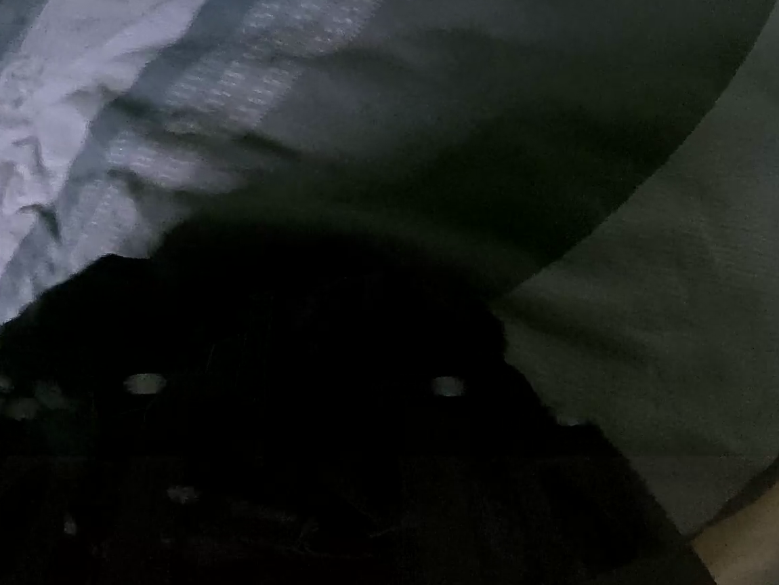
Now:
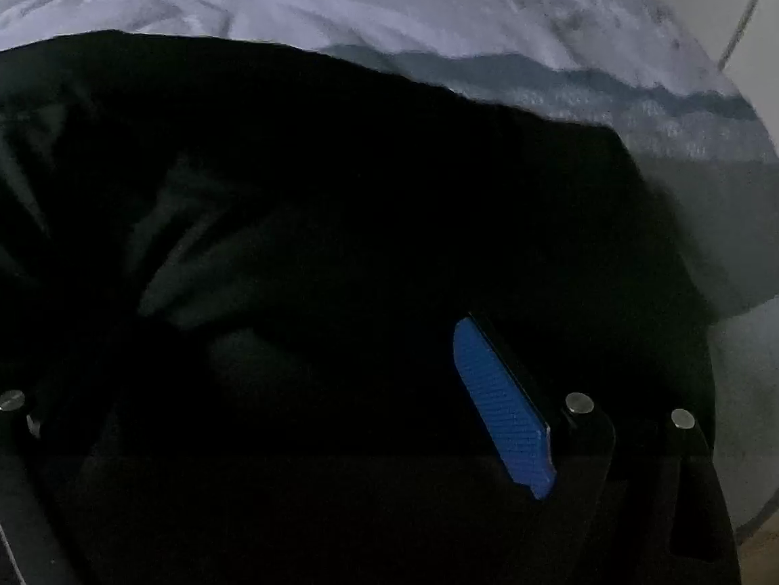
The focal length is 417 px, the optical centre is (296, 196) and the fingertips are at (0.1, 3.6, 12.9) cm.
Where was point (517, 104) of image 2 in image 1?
[254, 33]
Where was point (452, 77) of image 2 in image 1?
[188, 62]
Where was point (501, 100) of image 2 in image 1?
[237, 44]
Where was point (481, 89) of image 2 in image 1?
[216, 51]
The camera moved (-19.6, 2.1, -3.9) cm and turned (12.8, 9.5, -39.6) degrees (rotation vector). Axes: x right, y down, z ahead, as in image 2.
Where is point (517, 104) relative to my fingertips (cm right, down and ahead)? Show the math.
Match in image 1: (254, 33)
Lens distortion: too large to triangulate
Estimated depth ≈ 29.6 cm
Right of the camera ≈ 17.9 cm
Down from the camera ≈ -7.4 cm
Offset = (right, down, depth) - fingertips = (17.9, -7.4, 29.6) - (0.1, 3.6, 12.9) = (17.8, -11.0, 16.7) cm
If I closed now, would that point be between the fingertips? no
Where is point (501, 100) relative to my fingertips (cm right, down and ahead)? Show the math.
Match in image 1: (237, 44)
Lens distortion: too large to triangulate
Estimated depth ≈ 30.0 cm
Right of the camera ≈ 16.5 cm
Down from the camera ≈ -7.7 cm
Offset = (right, down, depth) - fingertips = (16.5, -7.7, 30.0) - (0.1, 3.6, 12.9) = (16.4, -11.3, 17.1) cm
If I closed now, would that point be between the fingertips? no
